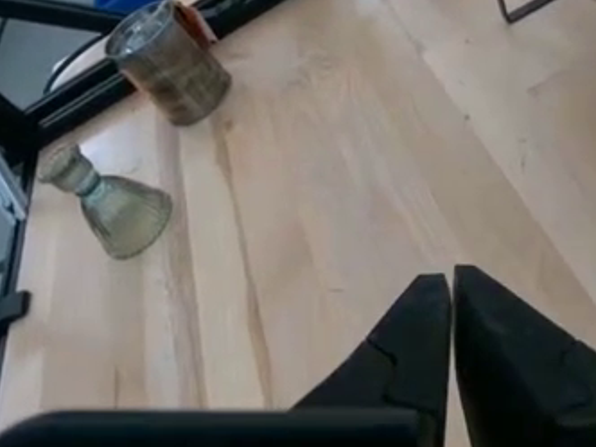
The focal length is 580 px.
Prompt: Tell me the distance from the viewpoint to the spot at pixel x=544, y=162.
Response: 0.350 m

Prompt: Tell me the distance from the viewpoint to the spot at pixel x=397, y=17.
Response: 0.517 m

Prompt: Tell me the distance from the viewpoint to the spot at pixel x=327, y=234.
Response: 0.414 m

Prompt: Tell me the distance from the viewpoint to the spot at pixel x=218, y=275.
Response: 0.449 m

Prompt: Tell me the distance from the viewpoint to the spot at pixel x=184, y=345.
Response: 0.428 m

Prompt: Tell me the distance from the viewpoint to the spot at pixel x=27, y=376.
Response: 0.497 m

